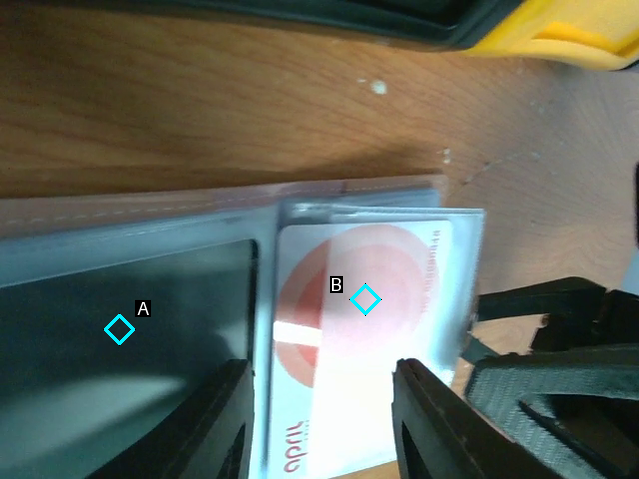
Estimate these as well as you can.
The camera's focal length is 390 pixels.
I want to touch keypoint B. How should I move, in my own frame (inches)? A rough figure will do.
right: 1 / up: 0 / forward: 1
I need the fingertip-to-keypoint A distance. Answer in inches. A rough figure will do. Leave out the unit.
2
